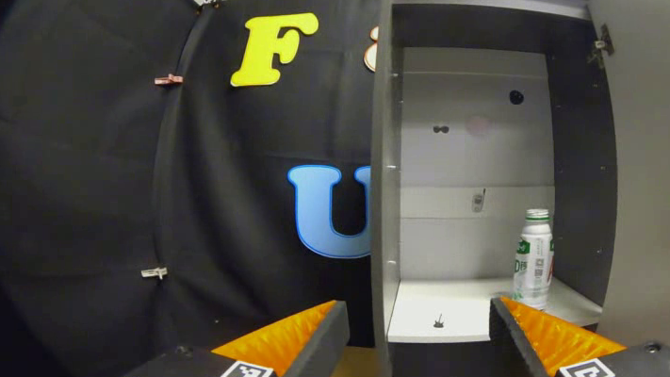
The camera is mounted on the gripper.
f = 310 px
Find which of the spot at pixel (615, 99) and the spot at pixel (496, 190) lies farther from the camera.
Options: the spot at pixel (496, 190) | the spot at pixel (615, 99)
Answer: the spot at pixel (496, 190)
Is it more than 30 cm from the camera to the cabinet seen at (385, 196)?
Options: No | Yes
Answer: Yes
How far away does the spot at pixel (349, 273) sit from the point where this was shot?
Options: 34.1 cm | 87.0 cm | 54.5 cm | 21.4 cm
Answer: 87.0 cm
